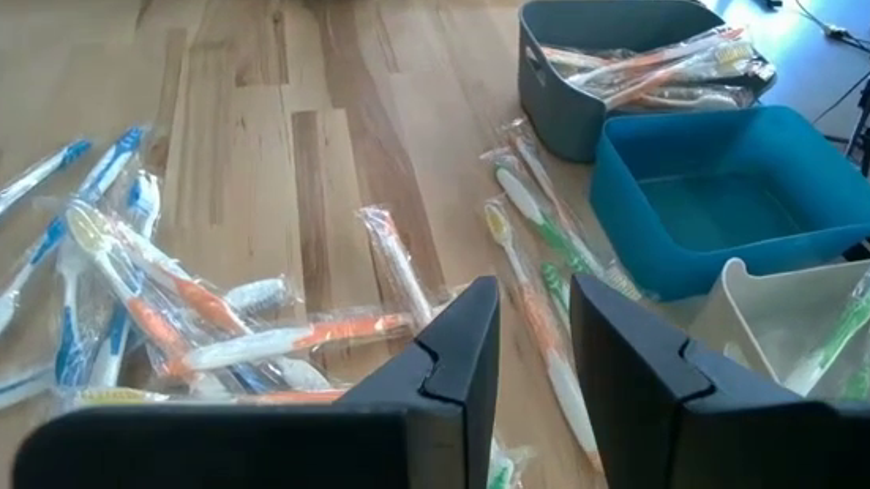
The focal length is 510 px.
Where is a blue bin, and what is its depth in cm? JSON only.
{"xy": [723, 186], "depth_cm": 43.7}
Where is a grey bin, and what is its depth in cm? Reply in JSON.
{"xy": [597, 22], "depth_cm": 48.1}
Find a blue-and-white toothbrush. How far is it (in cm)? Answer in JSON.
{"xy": [52, 164], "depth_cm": 33.8}
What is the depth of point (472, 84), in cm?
48.7
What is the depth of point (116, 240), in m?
0.281
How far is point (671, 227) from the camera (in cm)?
39.8
